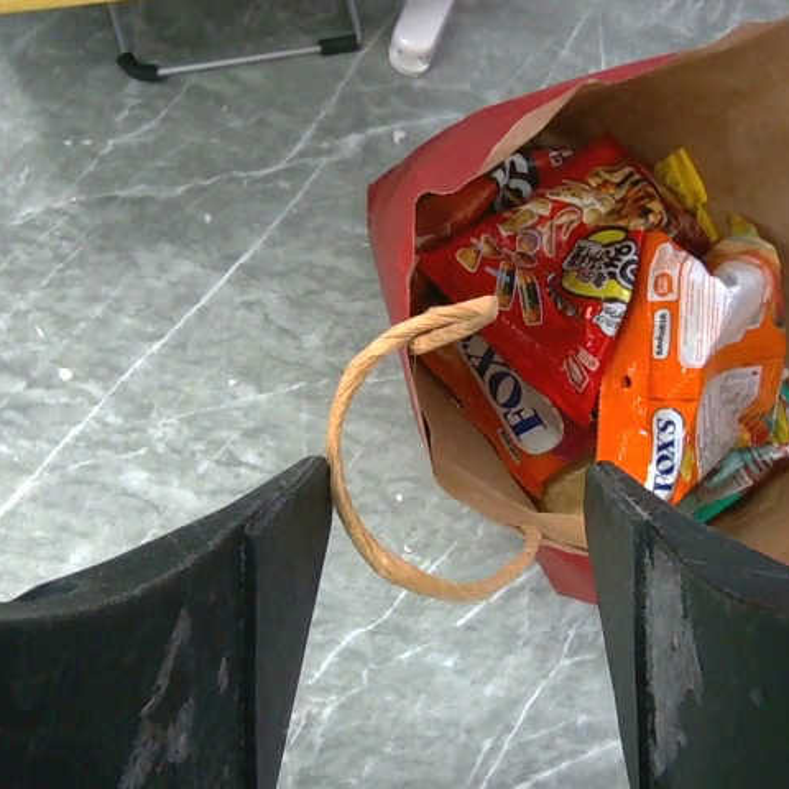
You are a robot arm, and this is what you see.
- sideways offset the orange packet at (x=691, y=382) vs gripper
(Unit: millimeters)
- Maybe 93 mm to the right.
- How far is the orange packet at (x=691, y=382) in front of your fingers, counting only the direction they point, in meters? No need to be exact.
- 0.10 m or so.
